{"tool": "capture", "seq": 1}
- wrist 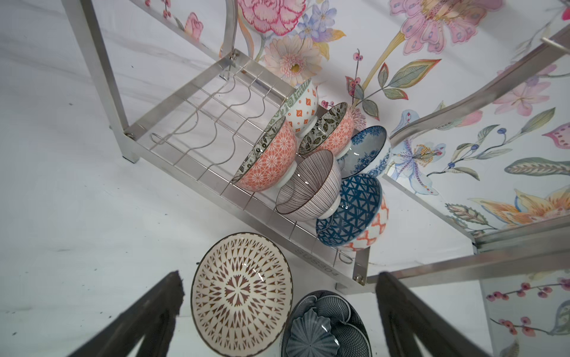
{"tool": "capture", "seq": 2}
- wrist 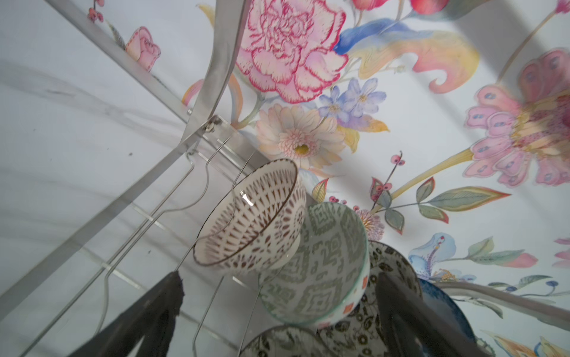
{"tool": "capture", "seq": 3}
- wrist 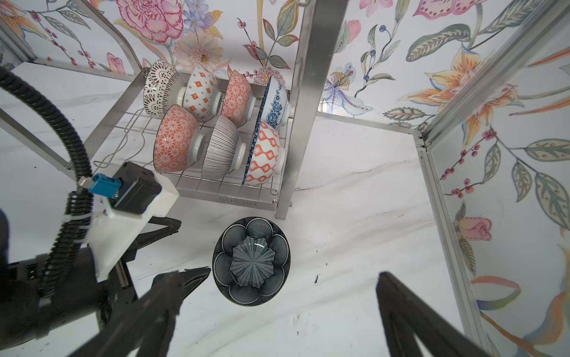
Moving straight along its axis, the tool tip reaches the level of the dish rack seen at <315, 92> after 11 cm.
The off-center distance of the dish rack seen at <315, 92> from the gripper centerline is 3 cm right.
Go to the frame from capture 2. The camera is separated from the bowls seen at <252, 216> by 23 cm.
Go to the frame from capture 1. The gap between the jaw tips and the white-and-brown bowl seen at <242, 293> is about 20 cm.
